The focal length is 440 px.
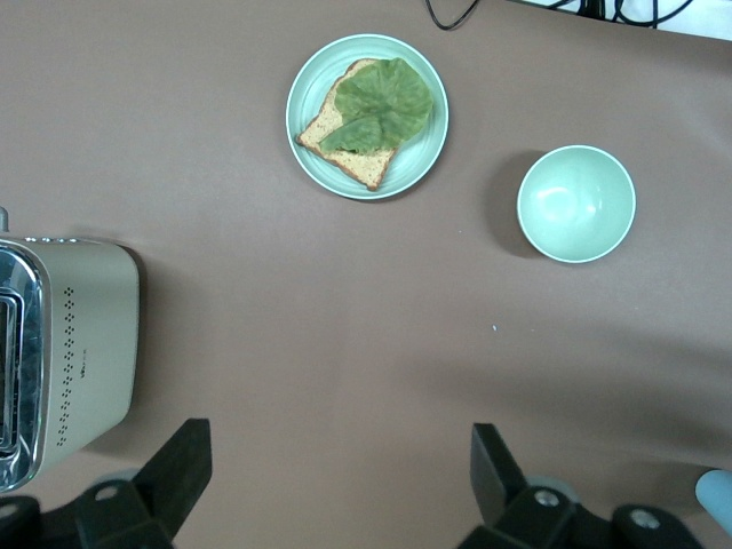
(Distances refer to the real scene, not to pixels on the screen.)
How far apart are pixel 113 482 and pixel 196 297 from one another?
1.632ft

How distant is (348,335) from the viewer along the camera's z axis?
58.0 centimetres

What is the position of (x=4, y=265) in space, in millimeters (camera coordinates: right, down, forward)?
(-342, -13, 411)

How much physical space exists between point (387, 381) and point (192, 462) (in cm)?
45.8

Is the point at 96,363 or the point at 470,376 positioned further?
the point at 470,376

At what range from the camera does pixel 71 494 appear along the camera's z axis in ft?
2.00

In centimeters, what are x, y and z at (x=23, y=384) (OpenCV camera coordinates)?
(-33.3, 10.1, 42.2)

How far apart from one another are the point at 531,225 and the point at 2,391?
59.1cm

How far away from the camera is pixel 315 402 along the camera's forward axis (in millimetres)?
589

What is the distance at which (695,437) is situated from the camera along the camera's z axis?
570 mm

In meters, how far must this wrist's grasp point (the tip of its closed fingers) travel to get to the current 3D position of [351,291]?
0.41

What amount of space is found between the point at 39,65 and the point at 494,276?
64.6 cm

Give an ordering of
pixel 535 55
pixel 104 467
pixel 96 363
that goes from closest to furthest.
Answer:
1. pixel 96 363
2. pixel 535 55
3. pixel 104 467

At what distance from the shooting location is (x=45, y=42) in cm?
56.6

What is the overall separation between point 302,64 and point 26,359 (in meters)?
0.45

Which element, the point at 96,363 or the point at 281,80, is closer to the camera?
the point at 96,363

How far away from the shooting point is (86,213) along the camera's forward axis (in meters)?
0.58

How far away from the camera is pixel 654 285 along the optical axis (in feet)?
1.83

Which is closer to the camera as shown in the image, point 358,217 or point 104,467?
point 358,217

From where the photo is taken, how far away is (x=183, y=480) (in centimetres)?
13.1

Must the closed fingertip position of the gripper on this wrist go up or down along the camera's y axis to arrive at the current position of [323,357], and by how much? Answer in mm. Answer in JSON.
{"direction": "down", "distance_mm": 40}

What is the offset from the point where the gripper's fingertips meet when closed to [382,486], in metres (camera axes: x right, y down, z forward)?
(0.028, 0.216, 0.429)

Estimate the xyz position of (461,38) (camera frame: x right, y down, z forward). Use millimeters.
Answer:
(114, -299, 546)

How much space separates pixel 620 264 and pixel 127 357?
633 mm

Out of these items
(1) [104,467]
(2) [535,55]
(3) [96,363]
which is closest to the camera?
(3) [96,363]

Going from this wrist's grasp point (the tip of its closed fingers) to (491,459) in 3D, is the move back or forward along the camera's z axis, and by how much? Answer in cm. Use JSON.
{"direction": "back", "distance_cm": 3.8}

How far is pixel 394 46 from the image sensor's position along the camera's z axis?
21.10 inches
